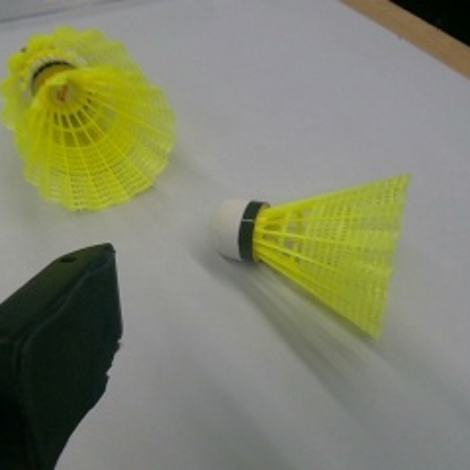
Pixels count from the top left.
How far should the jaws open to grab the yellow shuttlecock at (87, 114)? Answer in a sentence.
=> Edge to edge, the yellow shuttlecock at (87, 114) spans 64 millimeters.
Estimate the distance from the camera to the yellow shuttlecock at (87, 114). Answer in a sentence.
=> From the viewpoint of this photo, the yellow shuttlecock at (87, 114) is 201 millimeters away.
